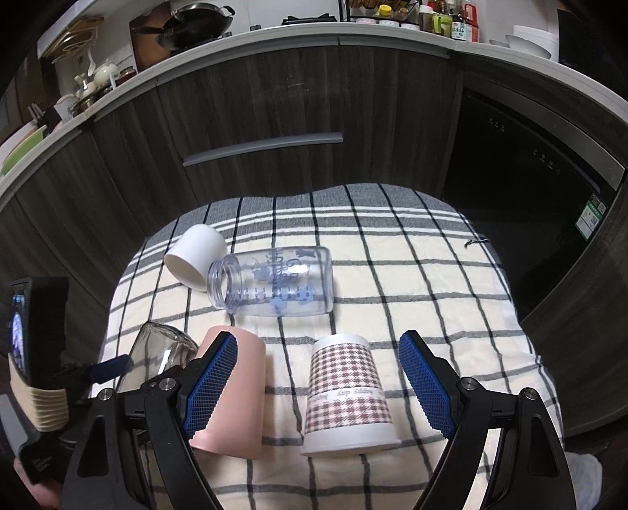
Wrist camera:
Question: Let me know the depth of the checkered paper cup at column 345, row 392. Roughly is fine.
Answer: about 149 millimeters

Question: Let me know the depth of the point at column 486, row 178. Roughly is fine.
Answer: about 559 millimeters

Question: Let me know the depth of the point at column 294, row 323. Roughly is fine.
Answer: about 254 millimeters

